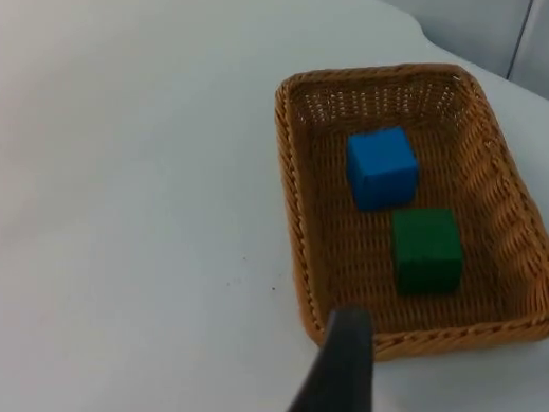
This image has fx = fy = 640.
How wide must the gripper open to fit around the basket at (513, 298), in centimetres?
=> 19.6 cm
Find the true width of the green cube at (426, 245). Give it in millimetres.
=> 51 mm
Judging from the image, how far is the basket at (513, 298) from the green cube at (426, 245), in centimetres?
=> 8.5 cm
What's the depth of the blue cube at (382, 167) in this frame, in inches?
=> 21.4 in
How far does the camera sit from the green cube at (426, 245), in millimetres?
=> 492 mm
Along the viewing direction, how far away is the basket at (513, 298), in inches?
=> 20.1 in
